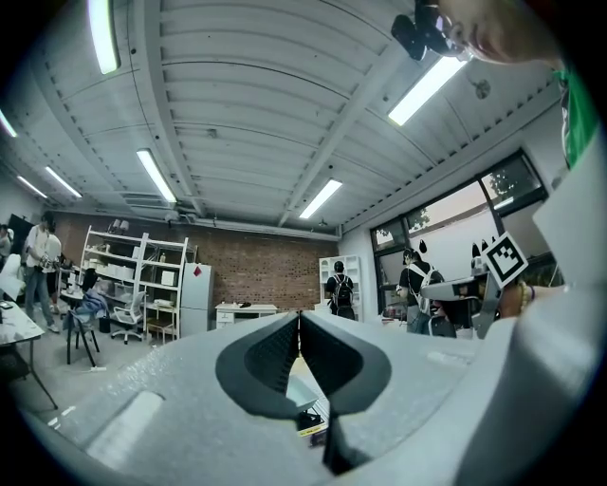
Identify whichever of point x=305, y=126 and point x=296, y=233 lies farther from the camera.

Point x=296, y=233

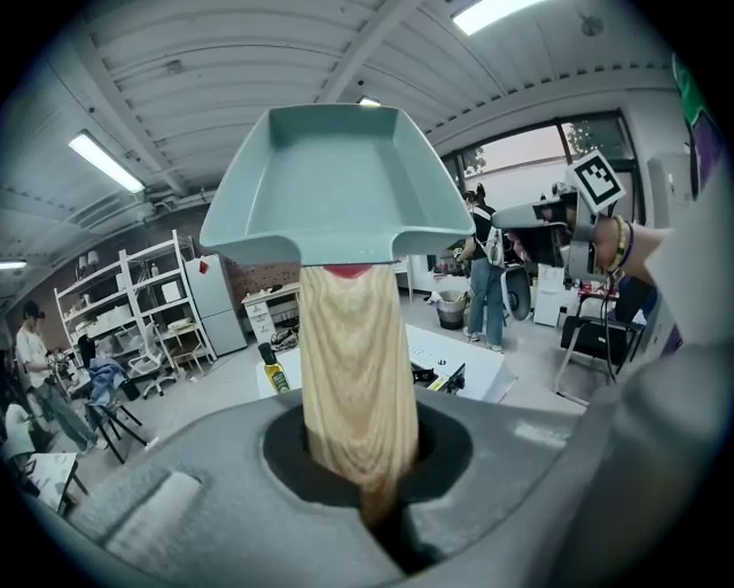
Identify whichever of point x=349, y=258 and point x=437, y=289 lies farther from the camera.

Point x=437, y=289

